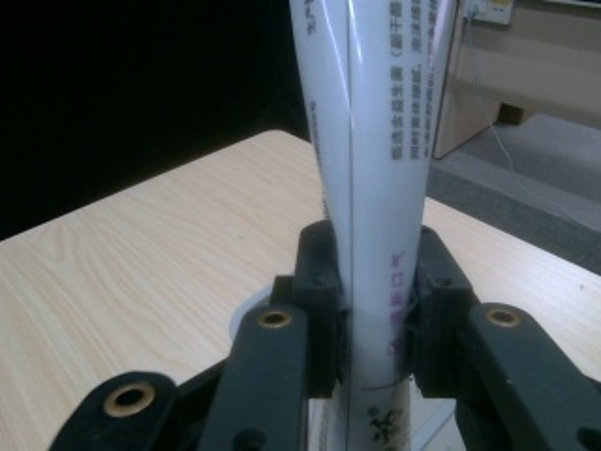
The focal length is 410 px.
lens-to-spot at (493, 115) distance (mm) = 1962
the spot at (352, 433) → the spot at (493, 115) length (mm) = 2179
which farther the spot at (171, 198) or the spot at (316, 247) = spot at (171, 198)
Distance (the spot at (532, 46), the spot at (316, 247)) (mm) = 1614
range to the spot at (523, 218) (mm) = 1444
